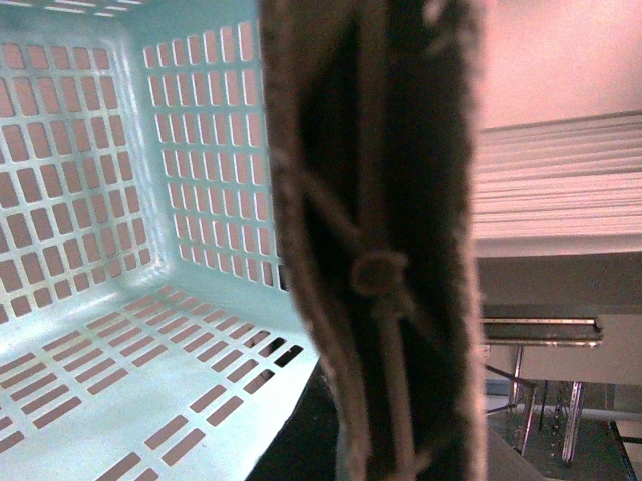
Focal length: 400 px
Question: How far away does the spot at (172, 373) sit from the point where this was shot? Answer in centimetres. Just the number.
Answer: 26.1

Question: What's the distance from my viewpoint to the spot at (21, 180)? Answer in centimetres. Just the number.
Answer: 25.7

Question: What's the camera's distance to the spot at (211, 105)? Answer in centimetres. Just the number.
Answer: 27.4

Question: How far is the spot at (248, 356) from where the picture was taken? Answer in centimetres. Just the number.
Answer: 27.5

Question: How much distance separates the camera from the spot at (151, 32)? Answer in centimetres. Just the number.
Answer: 26.9

Question: Which is farther out, the spot at (118, 439) or the spot at (56, 254)?
Answer: spot at (56, 254)

Question: Compute the norm of the vector from the spot at (151, 32) to the spot at (172, 373). Answer in centimetres. Just the number.
Answer: 22.9

